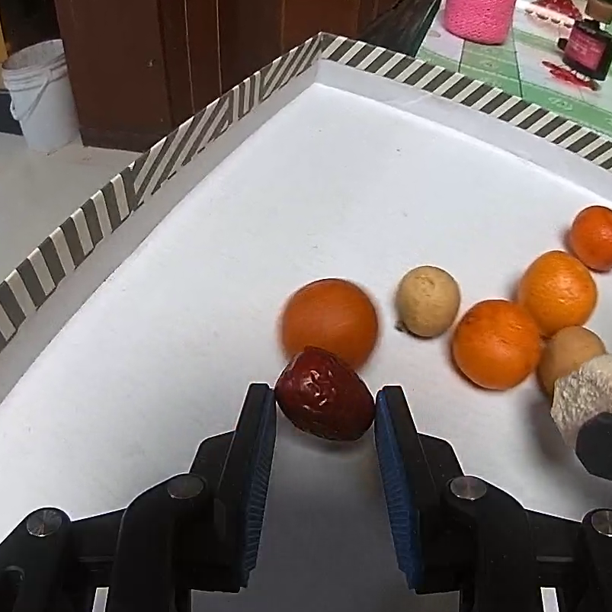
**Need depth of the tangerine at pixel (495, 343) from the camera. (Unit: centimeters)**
About 14.2 cm from the camera.

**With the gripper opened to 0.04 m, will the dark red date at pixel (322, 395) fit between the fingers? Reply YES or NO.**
YES

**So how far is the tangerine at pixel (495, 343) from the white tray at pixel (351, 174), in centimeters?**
Roughly 11.9 cm in a straight line.

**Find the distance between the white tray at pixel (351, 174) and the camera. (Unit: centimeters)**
22.6 cm from the camera.

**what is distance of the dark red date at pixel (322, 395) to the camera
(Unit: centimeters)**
Somewhere near 11.5 cm.

